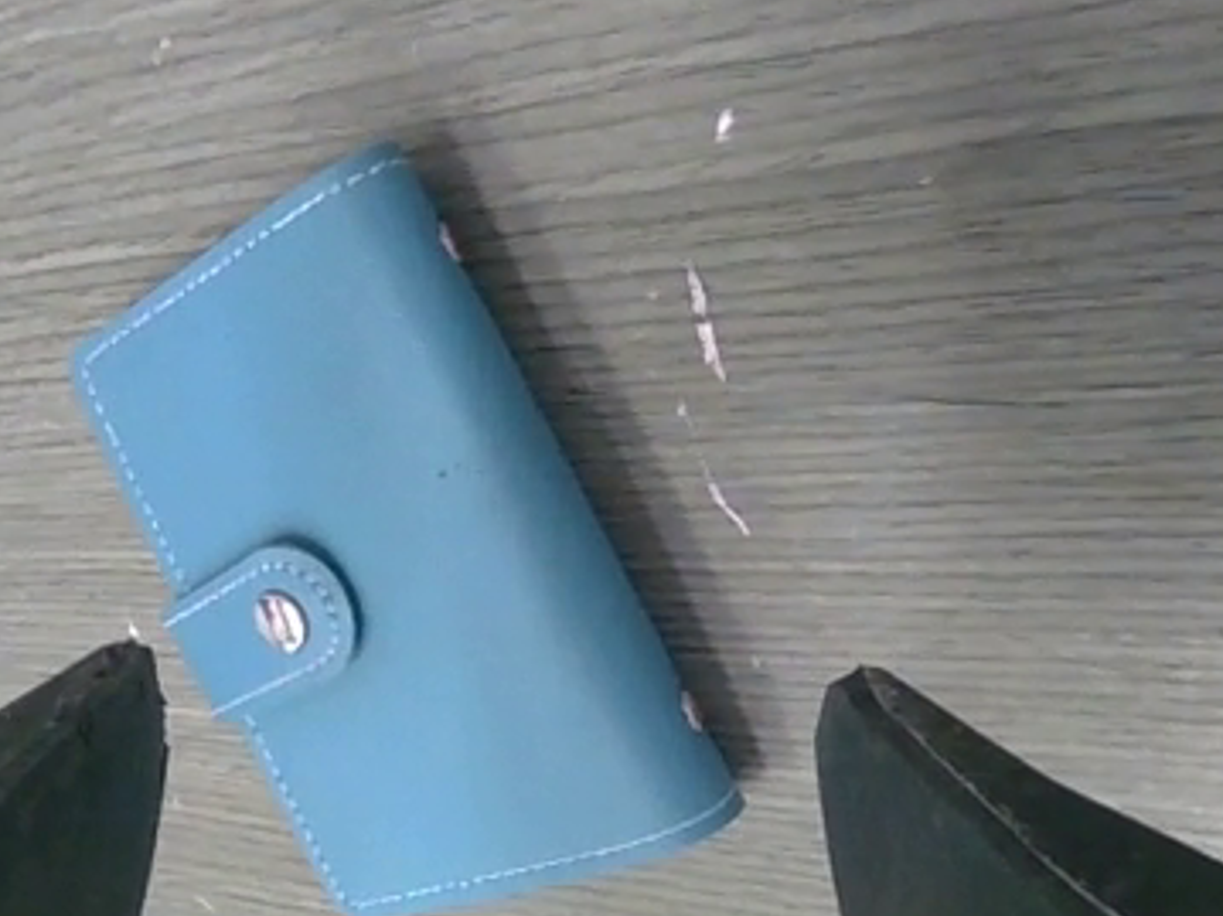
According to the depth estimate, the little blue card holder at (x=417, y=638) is 0.22 m from the camera.
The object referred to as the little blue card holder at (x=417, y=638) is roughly 0.10 m long.
